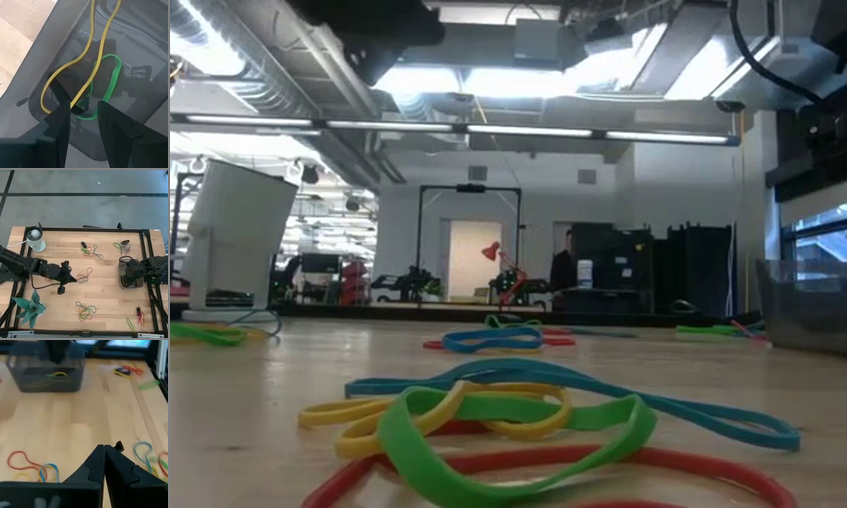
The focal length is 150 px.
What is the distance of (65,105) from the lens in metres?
0.092

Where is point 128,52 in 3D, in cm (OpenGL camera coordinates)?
(4.4, 3.1, -15.3)

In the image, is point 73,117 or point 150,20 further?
point 73,117

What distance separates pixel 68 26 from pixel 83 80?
5.8cm

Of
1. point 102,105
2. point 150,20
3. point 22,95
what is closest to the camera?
point 102,105

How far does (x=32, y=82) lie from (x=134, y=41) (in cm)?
11.6

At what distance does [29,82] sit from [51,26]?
0.067 metres

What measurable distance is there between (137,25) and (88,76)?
6.8 cm

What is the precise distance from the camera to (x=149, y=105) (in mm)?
161

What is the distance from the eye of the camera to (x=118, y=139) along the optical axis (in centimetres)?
7.8

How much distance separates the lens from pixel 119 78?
15.9cm

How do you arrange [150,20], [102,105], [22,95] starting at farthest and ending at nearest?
[22,95], [150,20], [102,105]

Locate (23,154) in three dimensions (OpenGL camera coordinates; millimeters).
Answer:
(-14, -16, -33)

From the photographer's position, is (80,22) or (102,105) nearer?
(102,105)

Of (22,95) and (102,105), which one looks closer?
(102,105)

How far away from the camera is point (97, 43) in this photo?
154 millimetres

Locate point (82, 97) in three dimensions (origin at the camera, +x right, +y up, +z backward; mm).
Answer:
(-2, -15, -165)

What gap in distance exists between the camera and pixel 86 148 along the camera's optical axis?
17.8 cm

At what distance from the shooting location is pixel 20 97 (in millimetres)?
165

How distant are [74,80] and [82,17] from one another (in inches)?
2.53

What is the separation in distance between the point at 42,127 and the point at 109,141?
44 mm

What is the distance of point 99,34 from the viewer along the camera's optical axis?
15.2 centimetres

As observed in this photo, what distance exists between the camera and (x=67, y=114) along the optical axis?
0.080 m
